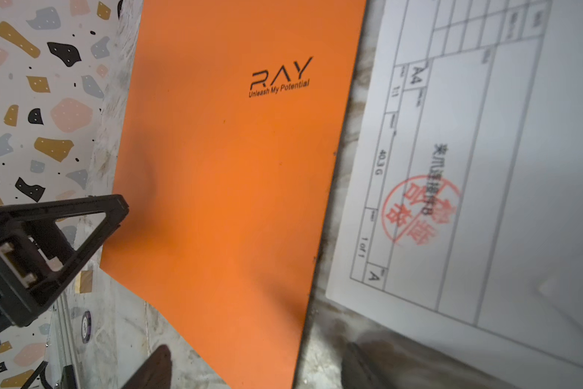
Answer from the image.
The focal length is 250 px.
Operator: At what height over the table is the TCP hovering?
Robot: 25mm
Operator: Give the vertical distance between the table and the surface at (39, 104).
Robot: 73mm
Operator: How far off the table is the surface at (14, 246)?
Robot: 91mm
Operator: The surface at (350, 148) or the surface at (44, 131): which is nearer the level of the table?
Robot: The surface at (350, 148)
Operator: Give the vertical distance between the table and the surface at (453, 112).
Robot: 0mm
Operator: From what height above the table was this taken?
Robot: 97mm
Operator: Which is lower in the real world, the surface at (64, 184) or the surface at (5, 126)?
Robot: The surface at (64, 184)
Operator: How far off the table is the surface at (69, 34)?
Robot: 49mm
